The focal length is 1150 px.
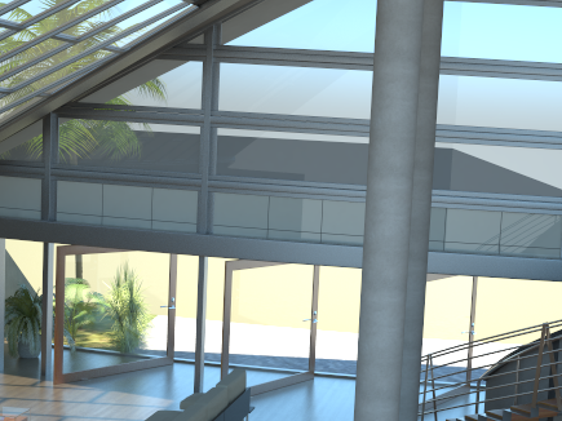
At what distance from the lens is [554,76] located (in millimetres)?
15081

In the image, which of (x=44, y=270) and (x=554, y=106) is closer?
(x=554, y=106)

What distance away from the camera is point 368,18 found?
1548 cm

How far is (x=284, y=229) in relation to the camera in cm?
1592

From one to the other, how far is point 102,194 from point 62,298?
158 centimetres

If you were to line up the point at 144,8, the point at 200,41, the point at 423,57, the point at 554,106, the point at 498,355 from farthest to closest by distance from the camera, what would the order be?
the point at 498,355
the point at 200,41
the point at 554,106
the point at 144,8
the point at 423,57

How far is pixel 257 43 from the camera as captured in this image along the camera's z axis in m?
15.9

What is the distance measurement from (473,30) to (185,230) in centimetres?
485

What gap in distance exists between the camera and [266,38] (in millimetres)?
15828

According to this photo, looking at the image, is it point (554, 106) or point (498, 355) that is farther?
point (498, 355)

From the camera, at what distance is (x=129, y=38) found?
14631 mm

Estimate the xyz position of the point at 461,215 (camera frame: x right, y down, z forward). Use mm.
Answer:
(2447, 56, 15393)

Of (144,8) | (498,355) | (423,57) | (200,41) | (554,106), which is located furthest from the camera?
(498,355)

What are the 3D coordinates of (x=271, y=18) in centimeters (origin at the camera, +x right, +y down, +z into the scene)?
(-10, -259, 1581)

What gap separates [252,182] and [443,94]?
289cm

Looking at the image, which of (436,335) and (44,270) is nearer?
(436,335)

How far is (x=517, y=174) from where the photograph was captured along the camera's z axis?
601 inches

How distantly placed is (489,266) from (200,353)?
168 inches

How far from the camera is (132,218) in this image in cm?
1657

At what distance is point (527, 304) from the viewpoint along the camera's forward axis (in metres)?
26.7

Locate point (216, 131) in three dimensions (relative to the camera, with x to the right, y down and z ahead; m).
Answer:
(-0.87, -1.09, 16.11)

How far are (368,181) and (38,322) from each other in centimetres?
1049

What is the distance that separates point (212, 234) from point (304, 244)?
52.7 inches
